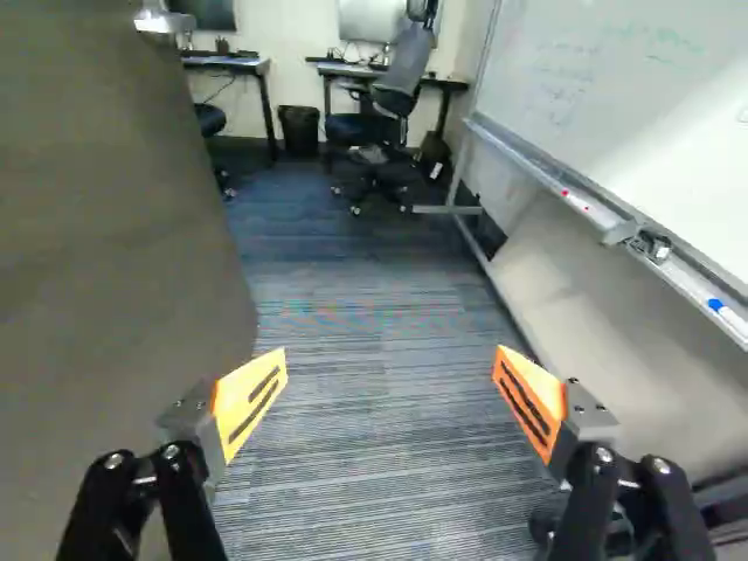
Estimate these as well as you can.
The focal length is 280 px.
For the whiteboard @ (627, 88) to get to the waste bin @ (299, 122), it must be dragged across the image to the left.
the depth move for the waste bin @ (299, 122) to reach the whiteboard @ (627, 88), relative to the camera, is closer
